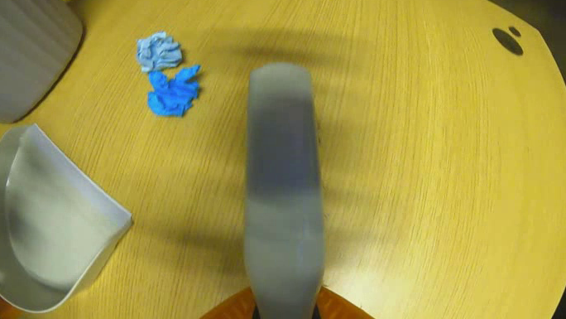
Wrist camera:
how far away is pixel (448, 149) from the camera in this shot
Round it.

19 cm

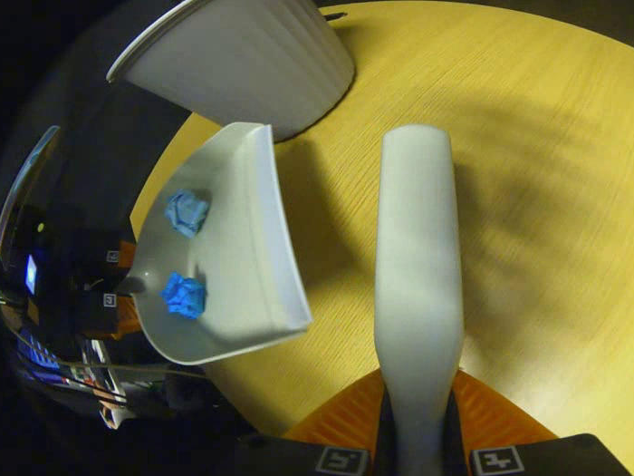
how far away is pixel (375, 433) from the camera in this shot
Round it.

8 cm

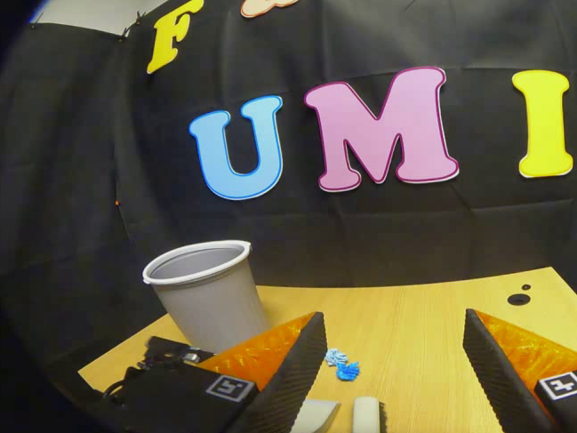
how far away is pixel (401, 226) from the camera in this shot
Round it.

27 cm

